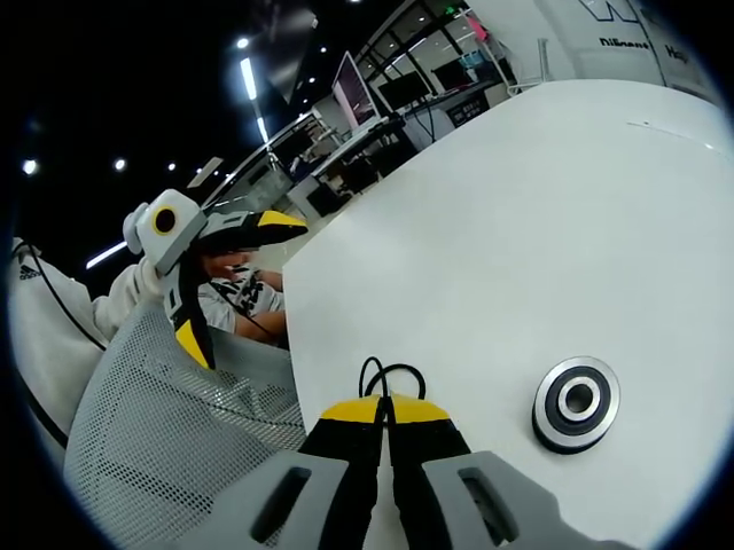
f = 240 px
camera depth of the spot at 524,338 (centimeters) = 11.7
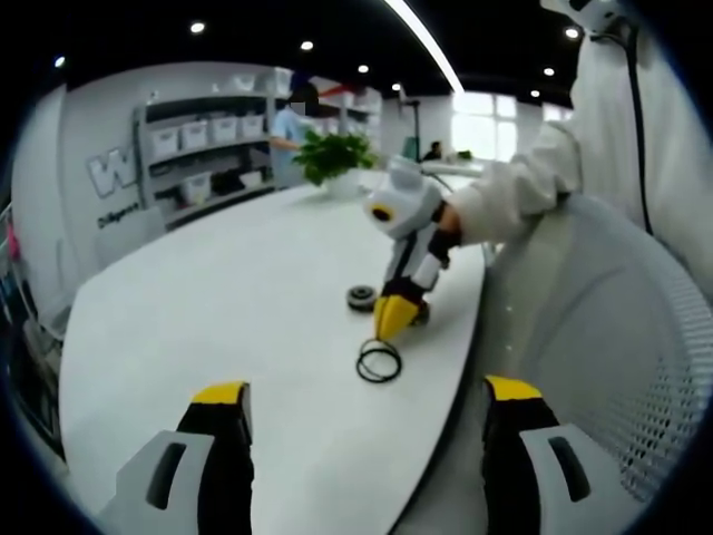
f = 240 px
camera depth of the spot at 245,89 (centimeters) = 170.2
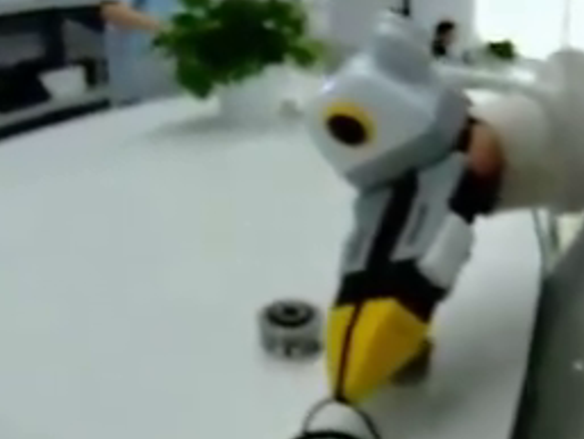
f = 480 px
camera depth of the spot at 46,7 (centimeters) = 204.5
